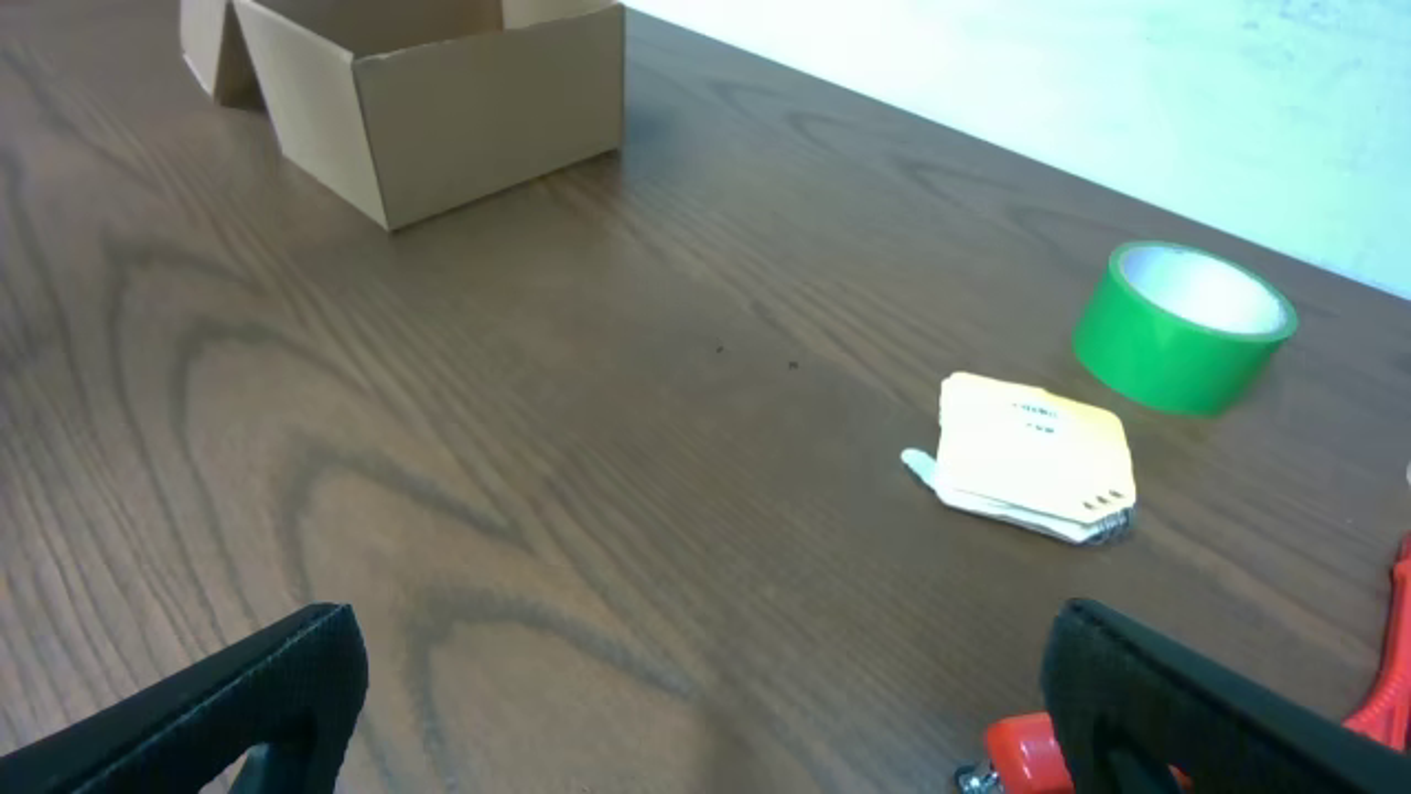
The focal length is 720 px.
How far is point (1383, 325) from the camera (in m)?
0.44
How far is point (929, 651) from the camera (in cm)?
25.6
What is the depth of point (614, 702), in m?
0.23
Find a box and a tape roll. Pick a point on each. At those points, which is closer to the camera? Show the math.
Box: pixel (437, 98), depth ≈ 39.6 cm
Tape roll: pixel (1182, 323), depth ≈ 33.6 cm
Compare the depths: 33.6 < 39.6
Closer to the camera: tape roll
